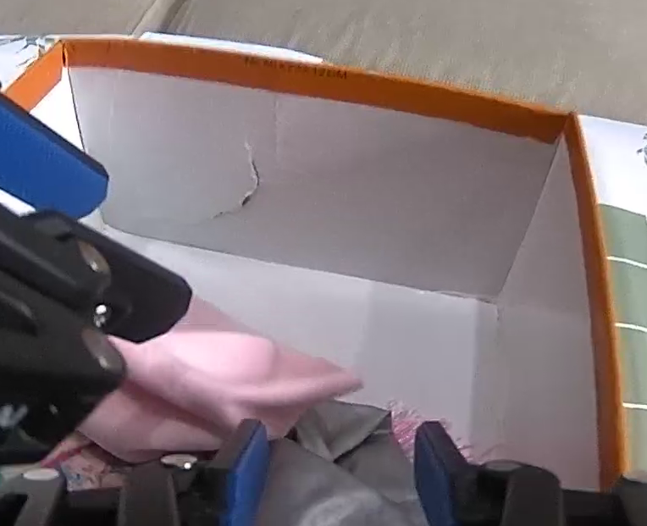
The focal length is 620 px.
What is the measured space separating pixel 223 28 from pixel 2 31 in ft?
0.679

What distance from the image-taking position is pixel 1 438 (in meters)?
0.074

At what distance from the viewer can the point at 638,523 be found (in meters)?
0.072

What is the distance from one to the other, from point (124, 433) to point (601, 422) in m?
0.135

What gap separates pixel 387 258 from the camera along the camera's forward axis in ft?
0.948

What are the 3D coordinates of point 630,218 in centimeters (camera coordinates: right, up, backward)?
(18.7, 2.8, -35.7)

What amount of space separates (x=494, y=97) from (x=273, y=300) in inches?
5.29

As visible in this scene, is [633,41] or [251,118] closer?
[251,118]

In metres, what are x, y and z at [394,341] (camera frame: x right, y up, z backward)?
(0.031, -0.035, -0.279)

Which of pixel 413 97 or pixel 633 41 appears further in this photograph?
pixel 633 41

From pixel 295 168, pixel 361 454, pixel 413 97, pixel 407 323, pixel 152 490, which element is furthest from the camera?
pixel 407 323

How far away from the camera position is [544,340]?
0.204 m

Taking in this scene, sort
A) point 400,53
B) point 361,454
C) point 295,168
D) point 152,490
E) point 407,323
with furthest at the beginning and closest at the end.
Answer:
1. point 400,53
2. point 407,323
3. point 295,168
4. point 361,454
5. point 152,490

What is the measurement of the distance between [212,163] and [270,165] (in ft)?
0.084

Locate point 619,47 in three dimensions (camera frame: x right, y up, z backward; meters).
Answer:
(0.268, 0.199, -0.513)

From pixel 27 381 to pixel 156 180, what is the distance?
21.8 centimetres

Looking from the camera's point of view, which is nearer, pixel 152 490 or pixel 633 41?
pixel 152 490

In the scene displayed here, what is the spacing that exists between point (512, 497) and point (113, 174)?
0.246 metres

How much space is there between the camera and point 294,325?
11.10 inches

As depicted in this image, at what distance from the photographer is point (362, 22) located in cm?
50.4

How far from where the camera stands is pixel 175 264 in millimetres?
299

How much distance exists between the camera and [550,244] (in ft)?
0.721

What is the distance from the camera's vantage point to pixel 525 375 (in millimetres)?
216
